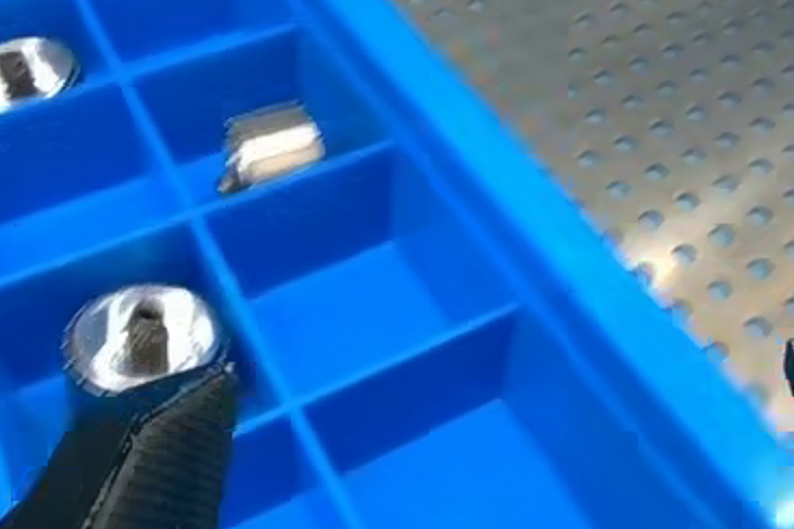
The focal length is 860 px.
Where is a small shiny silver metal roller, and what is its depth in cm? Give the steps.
Position in the image: (278, 139)
Endpoints: (226, 157), (317, 127)
Apparent size = sqrt((317 - 226)**2 + (157 - 127)**2) = 96 px
Real size ~ 2.4 cm
Distance from the camera = focal length * real size / apparent size = 860 * 2.4 / 96 = 21.5 cm
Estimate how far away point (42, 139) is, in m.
0.223
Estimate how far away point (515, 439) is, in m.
0.195
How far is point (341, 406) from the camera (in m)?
0.168
